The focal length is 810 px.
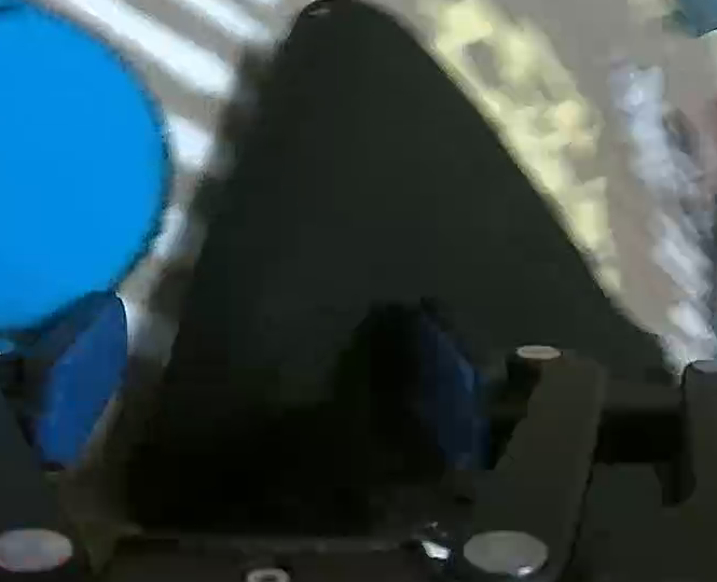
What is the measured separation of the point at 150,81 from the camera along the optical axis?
182 mm

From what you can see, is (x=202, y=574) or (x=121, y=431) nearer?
(x=202, y=574)

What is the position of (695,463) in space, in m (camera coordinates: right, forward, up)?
(0.035, 0.077, -0.019)

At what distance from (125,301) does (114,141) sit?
3.7cm

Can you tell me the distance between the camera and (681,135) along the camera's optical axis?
24.53 inches

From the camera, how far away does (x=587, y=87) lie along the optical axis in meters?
0.46

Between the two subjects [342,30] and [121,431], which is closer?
[121,431]

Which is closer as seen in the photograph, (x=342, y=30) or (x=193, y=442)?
(x=193, y=442)

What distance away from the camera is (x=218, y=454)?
14.7 cm

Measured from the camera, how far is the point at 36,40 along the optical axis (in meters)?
0.16

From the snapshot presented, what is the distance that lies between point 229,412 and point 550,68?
332mm

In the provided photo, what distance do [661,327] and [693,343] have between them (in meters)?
0.05

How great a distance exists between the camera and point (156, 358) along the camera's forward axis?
0.516ft

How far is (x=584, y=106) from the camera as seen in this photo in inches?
17.52

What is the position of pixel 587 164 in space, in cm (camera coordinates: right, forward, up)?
(12.1, 40.8, 6.3)

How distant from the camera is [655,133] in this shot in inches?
21.92

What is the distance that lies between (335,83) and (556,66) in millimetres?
272
